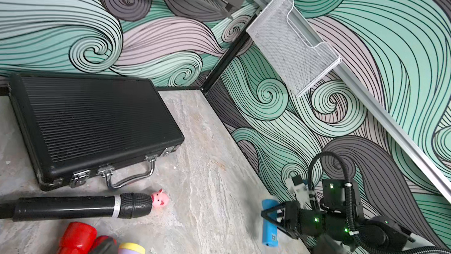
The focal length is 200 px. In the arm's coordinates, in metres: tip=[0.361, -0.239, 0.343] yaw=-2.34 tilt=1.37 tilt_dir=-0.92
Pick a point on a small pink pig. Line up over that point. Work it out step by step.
Small pink pig: at (160, 198)
Going straight down, the gripper lands: below the picture
Error right in the picture ≈ 0.065 m
Error up in the picture ≈ 0.190 m
Picture right, in the arm's axes = (cos(yaw), sin(yaw)) = (cos(-2.34), sin(-2.34)) = (-0.696, -0.718)
Picture up, in the arm's axes = (-sin(yaw), cos(yaw)) = (0.718, -0.696)
Move = error right · picture right + error up · picture up = 0.065 · (-0.696, -0.718) + 0.190 · (0.718, -0.696) = (0.091, -0.179) m
Goal = tip + move = (0.361, -0.239) + (0.091, -0.179) = (0.452, -0.418) m
Length of the move = √(0.091² + (-0.179)²) = 0.201 m
Lined up before the move (within 0.02 m)? 0.201 ≥ 0.02, so no
